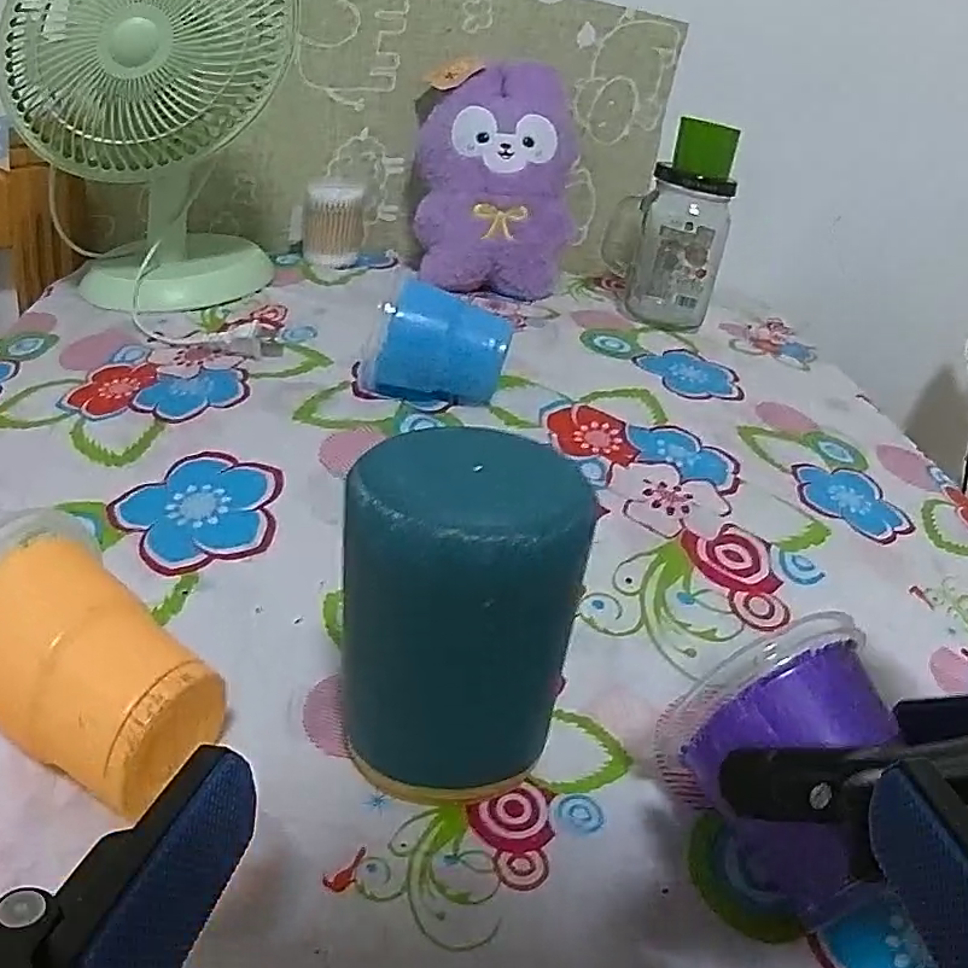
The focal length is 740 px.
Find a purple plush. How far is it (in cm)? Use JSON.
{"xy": [500, 140], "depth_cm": 56.0}
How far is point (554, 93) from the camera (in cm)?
58.3
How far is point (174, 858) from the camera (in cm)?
8.1
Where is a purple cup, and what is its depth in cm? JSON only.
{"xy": [794, 686], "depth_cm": 19.6}
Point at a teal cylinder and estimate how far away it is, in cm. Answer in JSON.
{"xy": [466, 528], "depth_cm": 16.5}
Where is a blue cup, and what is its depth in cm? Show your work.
Location: (432, 348)
Endpoints: (375, 327), (499, 376)
Apparent span = sqrt((499 - 375)^2 + (376 - 327)^2) = 133 px
Physical span ≈ 7.7 cm
Distance from the camera = focal length * physical span / apparent span = 740 * 7.7 / 133 = 42.8 cm
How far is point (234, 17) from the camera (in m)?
0.36
